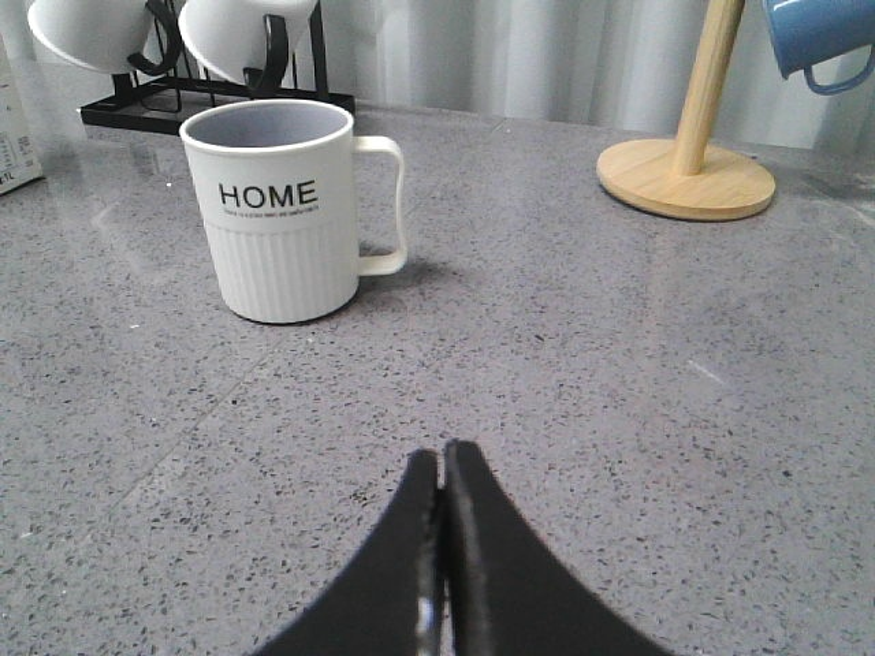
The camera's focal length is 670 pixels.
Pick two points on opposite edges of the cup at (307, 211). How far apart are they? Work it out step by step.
Actual size ≈ 11.5 cm
Edges: (280, 100), (333, 311)
Size in pixels = √((333 - 280)² + (311 - 100)²) = 218 px
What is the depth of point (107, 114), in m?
0.61
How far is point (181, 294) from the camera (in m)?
0.38
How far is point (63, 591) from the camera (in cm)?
22.5
